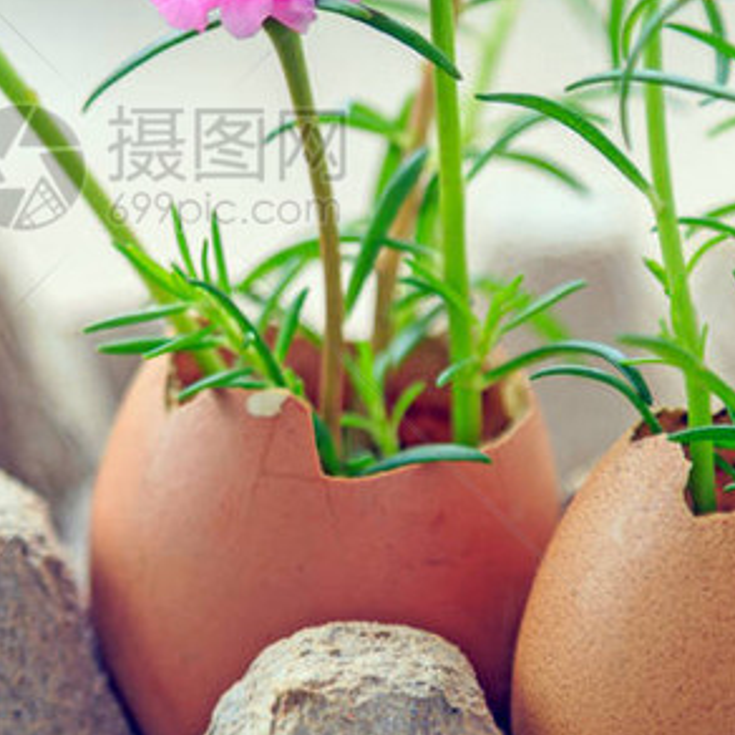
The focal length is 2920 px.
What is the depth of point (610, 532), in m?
0.271
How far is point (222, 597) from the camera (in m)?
0.290
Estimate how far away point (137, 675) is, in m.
0.301
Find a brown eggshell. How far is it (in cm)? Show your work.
Pixel: (295, 547)
Edges: (89, 562), (552, 522)
Apparent span = √((552 − 89)² + (562 − 522)²) = 465 px
Actual span ≈ 4.6 cm
Distance = focal length × actual span / apparent span = 2920 × 4.6 / 465 = 28.9 cm
